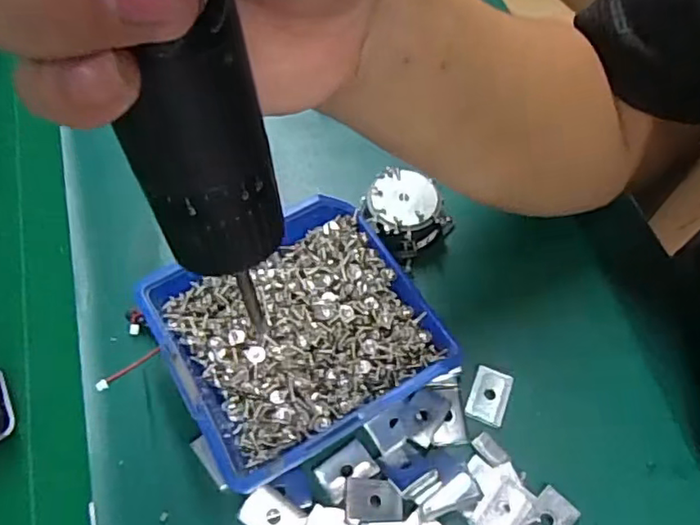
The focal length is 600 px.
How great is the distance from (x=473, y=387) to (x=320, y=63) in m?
0.211

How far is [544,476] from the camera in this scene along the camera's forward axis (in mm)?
296

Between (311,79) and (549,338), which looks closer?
(311,79)

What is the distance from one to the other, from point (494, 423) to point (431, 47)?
0.197 m

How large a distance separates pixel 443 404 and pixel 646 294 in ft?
0.492

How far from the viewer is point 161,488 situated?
0.967 feet

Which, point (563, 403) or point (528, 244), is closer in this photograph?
point (563, 403)

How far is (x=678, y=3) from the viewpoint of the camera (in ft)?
0.776

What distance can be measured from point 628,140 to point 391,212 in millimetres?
127

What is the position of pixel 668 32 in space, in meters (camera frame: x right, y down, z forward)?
(0.131, -0.094, 0.244)

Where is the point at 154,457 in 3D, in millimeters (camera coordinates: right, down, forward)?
(-99, 99, 302)

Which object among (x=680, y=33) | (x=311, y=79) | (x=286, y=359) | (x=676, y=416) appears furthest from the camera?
(x=676, y=416)

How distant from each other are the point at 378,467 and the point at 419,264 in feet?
0.397

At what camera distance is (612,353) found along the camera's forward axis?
13.39 inches

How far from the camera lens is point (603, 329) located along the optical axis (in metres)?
0.348

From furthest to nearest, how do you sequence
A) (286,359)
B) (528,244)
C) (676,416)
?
1. (528,244)
2. (676,416)
3. (286,359)

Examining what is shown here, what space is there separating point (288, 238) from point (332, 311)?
0.159 ft

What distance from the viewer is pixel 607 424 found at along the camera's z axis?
1.034 ft

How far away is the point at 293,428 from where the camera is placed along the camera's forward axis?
26.4 cm

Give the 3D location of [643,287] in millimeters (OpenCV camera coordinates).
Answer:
(179, 15, 362)

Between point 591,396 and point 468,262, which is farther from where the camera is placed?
point 468,262

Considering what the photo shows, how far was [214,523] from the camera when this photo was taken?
290mm

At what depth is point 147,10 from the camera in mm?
101
